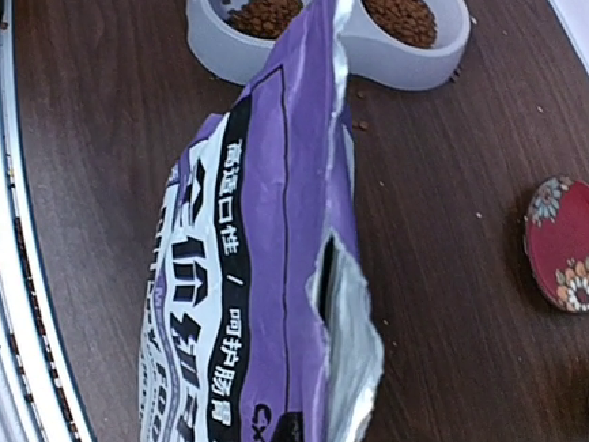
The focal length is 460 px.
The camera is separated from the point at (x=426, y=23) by 46.2 cm.
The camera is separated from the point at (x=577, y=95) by 52.8 cm.
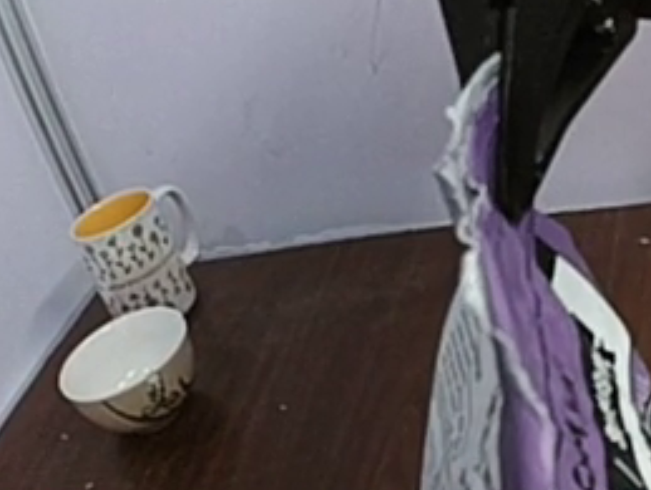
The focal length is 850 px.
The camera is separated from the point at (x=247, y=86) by 87.2 cm.
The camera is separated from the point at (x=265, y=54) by 84.8 cm.
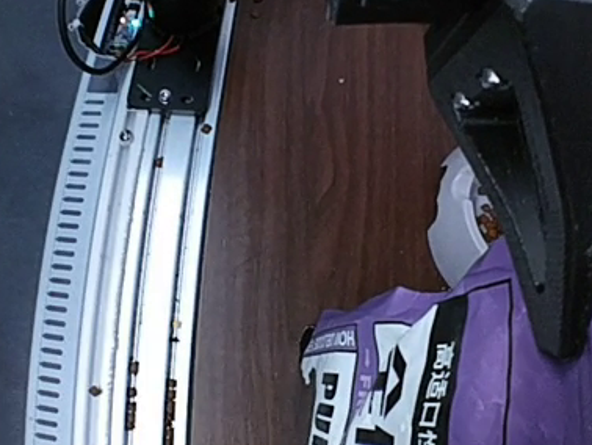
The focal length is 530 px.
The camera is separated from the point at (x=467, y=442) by 12.9 cm.
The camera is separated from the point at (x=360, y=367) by 20.1 cm.
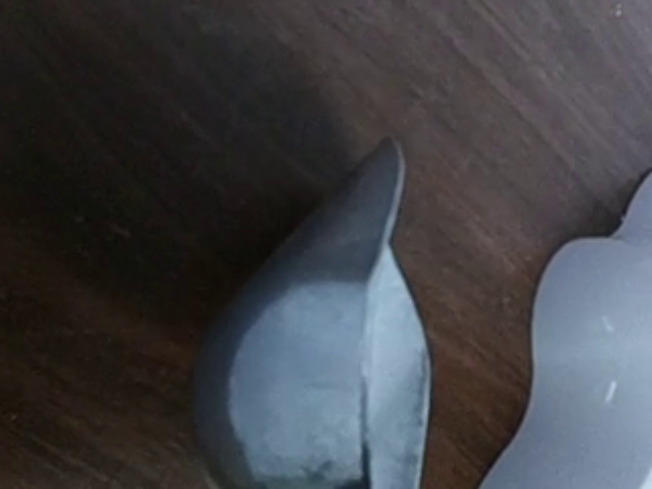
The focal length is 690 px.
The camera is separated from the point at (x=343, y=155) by 20.6 cm.
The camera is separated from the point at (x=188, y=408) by 17.0 cm.
